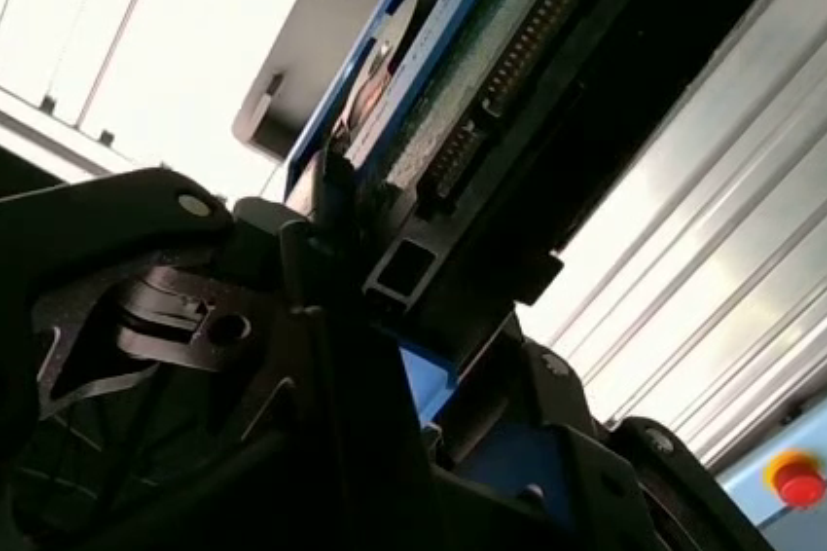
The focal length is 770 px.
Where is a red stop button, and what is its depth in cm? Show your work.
Pixel: (798, 481)
Edge pixels: (789, 462), (810, 505)
Apparent size = sqrt((810 - 789)^2 + (505 - 462)^2) = 48 px
Actual size ≈ 3.1 cm
Distance from the camera = focal length * actual size / apparent size = 770 * 3.1 / 48 = 49.7 cm
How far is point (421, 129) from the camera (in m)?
0.12
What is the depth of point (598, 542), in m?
0.09
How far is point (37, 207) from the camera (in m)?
0.10
